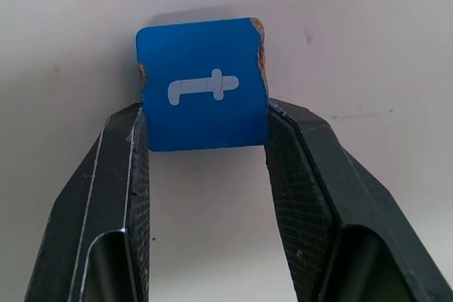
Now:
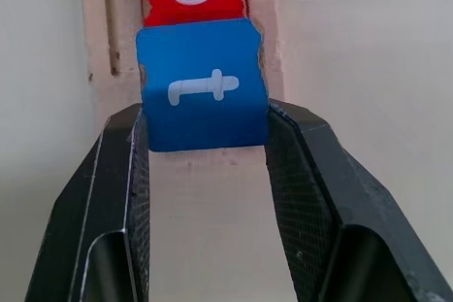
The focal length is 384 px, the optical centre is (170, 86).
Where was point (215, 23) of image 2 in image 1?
moved
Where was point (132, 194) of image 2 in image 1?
on the gripper
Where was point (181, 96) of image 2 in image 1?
moved
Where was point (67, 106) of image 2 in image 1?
out of view
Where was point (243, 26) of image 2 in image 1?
moved
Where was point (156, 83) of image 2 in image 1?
moved
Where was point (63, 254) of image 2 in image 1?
on the gripper
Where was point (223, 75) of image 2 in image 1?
moved
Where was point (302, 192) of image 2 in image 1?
on the gripper
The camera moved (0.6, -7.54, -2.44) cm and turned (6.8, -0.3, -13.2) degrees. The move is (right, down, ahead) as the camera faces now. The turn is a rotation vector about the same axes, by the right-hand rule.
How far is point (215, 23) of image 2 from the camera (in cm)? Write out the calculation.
In image 1: it moved, so can't triangulate
Depth ~ 9.5 cm
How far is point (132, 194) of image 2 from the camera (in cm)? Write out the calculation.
In image 1: it moves with the camera, so can't triangulate
Depth ~ 6.5 cm
